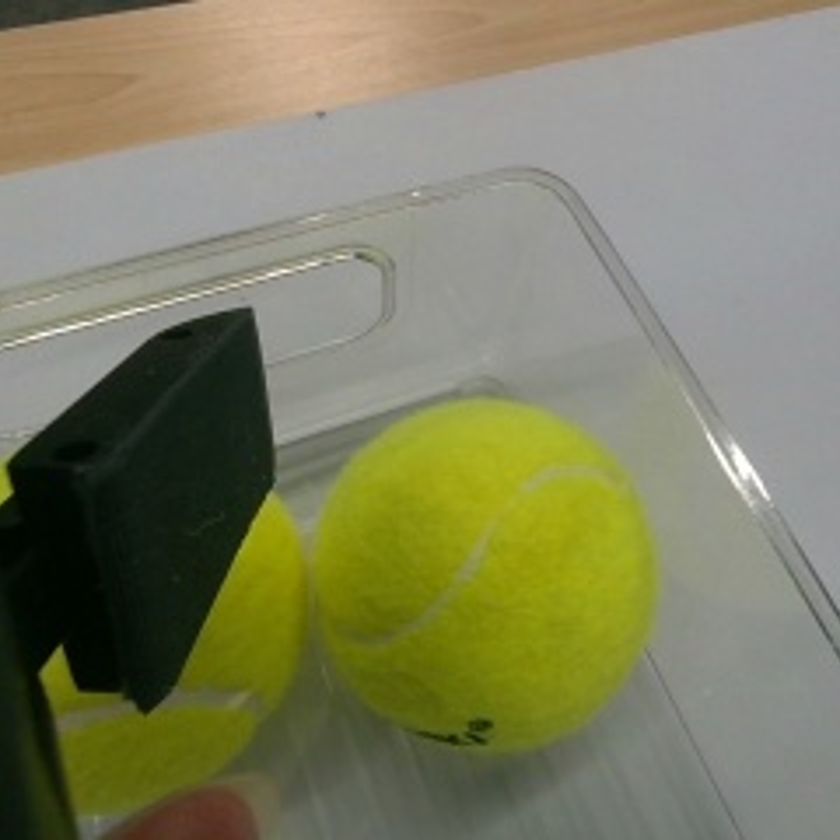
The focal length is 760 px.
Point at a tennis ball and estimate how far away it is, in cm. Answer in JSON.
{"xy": [484, 558], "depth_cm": 12.0}
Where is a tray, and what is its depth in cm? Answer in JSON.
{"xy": [439, 292], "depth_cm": 17.4}
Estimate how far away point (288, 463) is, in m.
0.194
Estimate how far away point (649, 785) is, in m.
0.169
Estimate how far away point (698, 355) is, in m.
0.229
